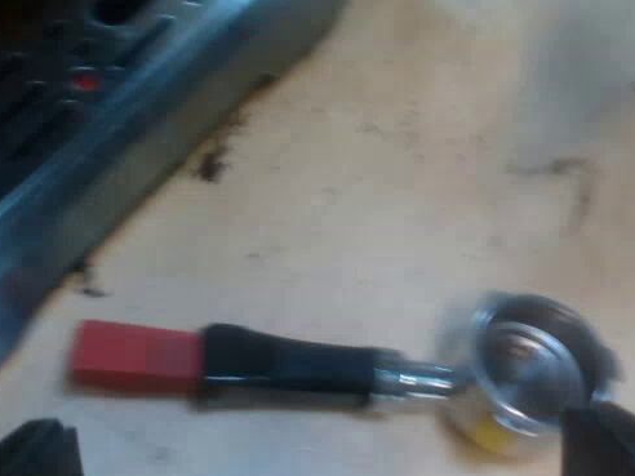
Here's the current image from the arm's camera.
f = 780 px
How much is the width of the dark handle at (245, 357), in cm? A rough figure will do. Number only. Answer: 2
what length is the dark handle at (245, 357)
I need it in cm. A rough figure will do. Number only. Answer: 7
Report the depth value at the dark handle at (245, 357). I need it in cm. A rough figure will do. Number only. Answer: 30
